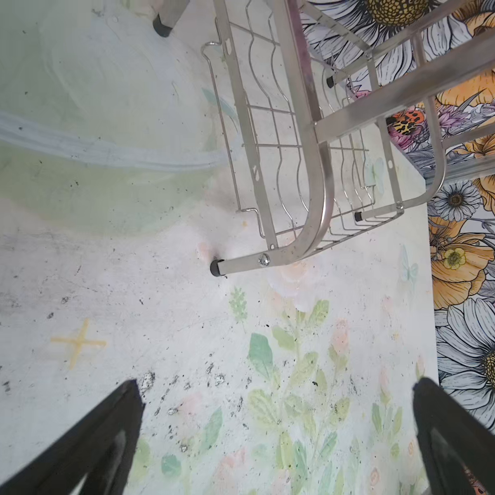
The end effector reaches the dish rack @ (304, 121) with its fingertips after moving 1.7cm to the right, 7.1cm up and 12.2cm forward.
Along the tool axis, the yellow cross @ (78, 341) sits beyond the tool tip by 8.4cm.
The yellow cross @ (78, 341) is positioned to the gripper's left.
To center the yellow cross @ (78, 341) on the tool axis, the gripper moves 13.9cm to the left and 6.0cm down.
